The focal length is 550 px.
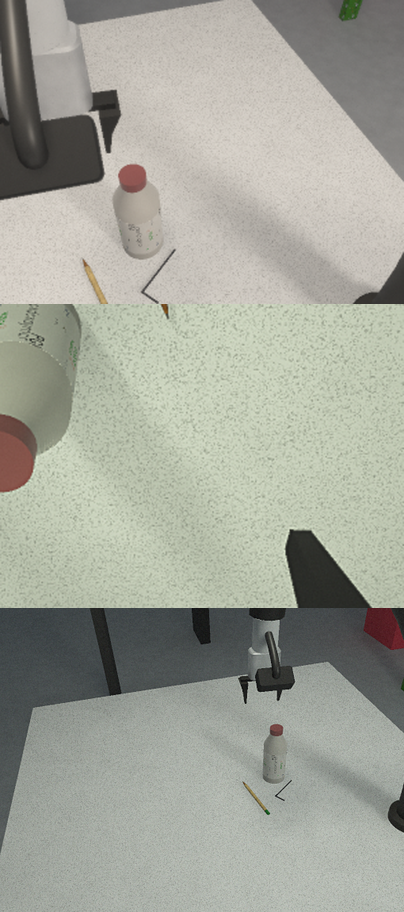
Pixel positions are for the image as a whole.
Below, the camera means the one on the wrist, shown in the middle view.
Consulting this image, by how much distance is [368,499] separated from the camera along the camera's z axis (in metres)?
0.444

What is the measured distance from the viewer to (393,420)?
0.406 meters

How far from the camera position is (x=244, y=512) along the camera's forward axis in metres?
0.435

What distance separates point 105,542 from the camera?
43.5 centimetres

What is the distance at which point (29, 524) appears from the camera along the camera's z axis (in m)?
0.416

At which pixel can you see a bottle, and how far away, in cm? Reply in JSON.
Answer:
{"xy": [18, 387], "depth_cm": 22.8}

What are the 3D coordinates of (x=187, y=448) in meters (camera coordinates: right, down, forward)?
(-0.011, -0.005, 0.396)

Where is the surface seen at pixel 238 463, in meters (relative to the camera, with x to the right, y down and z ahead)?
(0.025, 0.006, 0.409)

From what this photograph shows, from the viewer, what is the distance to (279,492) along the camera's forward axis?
429 mm

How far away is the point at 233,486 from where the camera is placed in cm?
42.1

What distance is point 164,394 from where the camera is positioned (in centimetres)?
37.0
